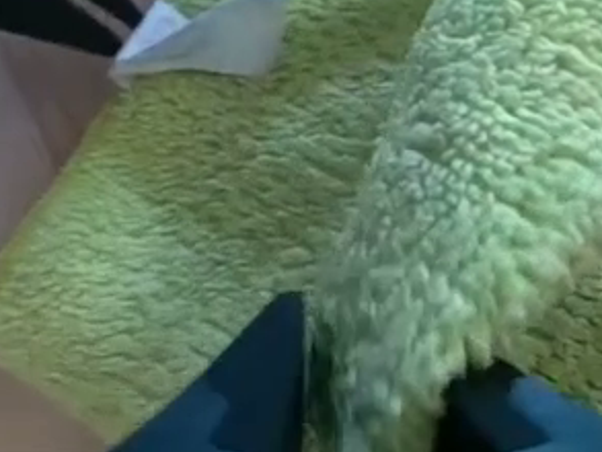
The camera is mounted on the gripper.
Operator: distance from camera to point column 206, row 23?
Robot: 14.7 centimeters
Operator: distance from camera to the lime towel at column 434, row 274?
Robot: 8.3 centimeters
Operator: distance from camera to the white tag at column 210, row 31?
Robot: 14.7 centimeters
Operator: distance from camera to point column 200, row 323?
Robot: 14.3 centimeters
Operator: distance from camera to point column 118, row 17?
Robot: 15.2 centimeters
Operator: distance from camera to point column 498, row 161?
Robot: 8.8 centimeters
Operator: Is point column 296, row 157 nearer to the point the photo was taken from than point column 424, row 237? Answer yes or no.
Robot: no
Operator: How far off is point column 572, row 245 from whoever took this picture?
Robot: 8.6 centimeters
